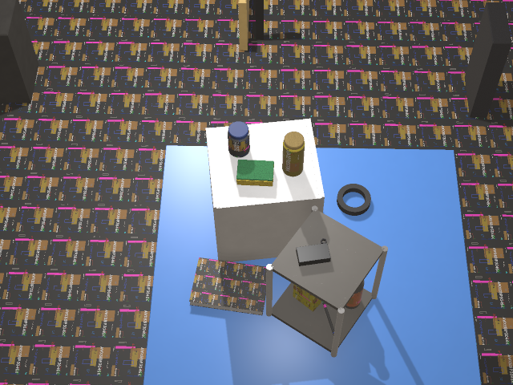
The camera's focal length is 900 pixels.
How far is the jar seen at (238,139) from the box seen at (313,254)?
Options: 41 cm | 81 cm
41 cm
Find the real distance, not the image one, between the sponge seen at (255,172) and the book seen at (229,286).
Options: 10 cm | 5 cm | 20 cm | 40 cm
40 cm
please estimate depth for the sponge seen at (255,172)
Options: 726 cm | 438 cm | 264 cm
264 cm
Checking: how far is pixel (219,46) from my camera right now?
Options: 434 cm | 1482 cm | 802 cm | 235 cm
434 cm
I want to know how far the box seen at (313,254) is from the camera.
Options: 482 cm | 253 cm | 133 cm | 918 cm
253 cm
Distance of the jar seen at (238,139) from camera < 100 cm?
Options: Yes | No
No
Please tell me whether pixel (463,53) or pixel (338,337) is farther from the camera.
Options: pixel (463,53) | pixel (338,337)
pixel (463,53)
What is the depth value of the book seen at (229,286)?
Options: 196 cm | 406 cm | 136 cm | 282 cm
282 cm
